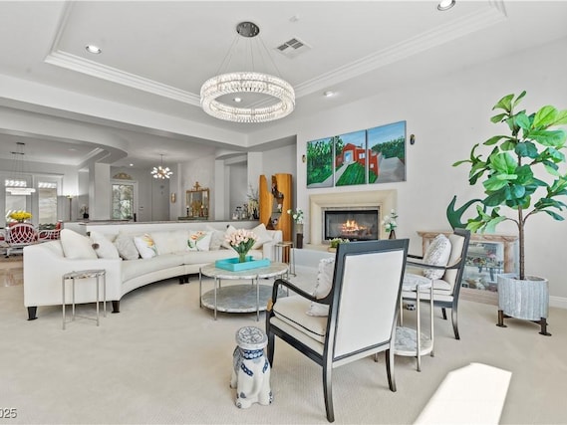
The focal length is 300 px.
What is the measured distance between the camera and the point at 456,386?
1972 millimetres

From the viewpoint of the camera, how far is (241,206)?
9.16 metres

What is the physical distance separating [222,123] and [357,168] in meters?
3.02

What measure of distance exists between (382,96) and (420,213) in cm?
200

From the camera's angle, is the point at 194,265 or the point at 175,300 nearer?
the point at 175,300

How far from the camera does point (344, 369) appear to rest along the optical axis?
2.17 meters

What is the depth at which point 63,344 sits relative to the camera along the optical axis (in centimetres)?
254

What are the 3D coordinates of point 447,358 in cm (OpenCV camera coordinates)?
(125, 111, 233)

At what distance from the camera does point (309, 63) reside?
414 centimetres

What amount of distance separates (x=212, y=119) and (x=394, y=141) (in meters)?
3.51

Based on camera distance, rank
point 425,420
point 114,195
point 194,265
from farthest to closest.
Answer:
point 114,195 > point 194,265 > point 425,420

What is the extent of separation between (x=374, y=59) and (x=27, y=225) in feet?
30.0

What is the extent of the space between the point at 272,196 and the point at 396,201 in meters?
3.01

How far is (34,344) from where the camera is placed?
99.5 inches

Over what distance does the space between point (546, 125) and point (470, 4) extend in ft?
4.61

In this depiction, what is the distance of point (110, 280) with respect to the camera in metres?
3.34

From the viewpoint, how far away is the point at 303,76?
14.9 feet

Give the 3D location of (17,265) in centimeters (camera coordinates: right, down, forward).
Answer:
(-584, 116, 659)

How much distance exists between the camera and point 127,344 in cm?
255

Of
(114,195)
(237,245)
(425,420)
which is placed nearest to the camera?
(425,420)

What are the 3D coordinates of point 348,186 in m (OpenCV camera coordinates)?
(1.16, -0.47, 5.49)

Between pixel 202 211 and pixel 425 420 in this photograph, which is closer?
pixel 425 420
